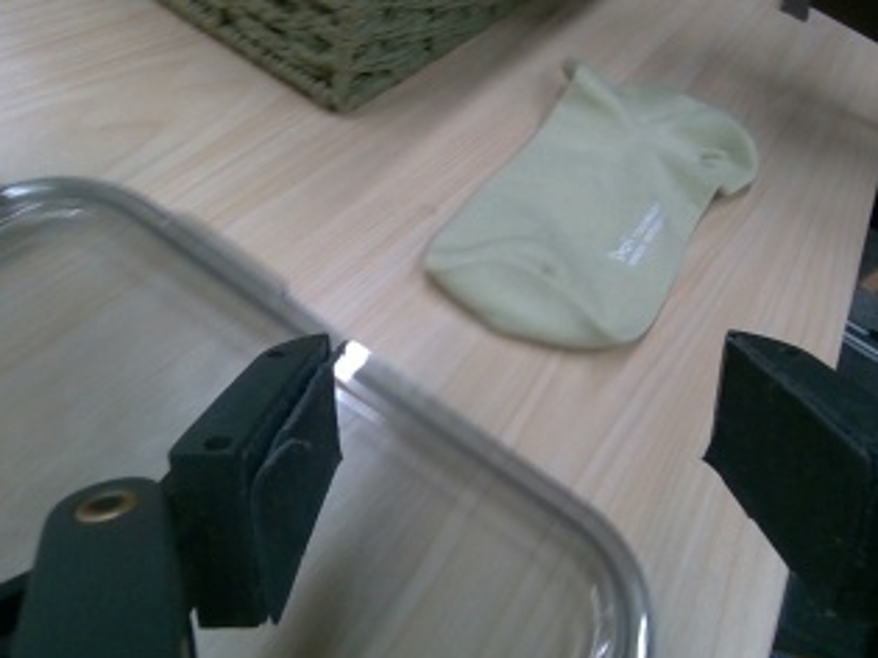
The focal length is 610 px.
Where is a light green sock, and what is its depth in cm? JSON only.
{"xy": [556, 252], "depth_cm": 21.3}
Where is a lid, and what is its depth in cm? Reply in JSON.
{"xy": [76, 319], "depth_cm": 15.2}
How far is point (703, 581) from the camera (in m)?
0.158
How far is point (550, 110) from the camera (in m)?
0.266
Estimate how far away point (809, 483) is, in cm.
7.7
